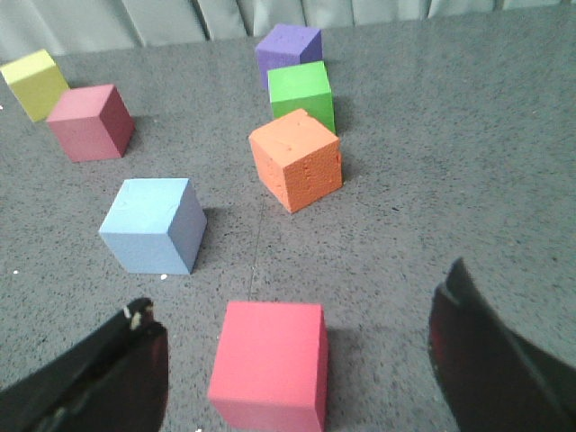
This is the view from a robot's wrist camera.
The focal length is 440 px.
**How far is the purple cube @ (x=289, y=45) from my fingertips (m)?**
My estimate: 0.447 meters.

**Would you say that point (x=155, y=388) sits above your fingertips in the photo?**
No.

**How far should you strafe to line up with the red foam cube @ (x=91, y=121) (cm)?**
Maybe 21.0 centimeters left.

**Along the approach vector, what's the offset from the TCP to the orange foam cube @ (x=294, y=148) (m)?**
Roughly 0.279 meters.

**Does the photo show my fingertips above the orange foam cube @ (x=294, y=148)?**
No.

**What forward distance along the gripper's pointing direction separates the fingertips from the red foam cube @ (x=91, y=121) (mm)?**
The red foam cube @ (x=91, y=121): 372 millimeters.

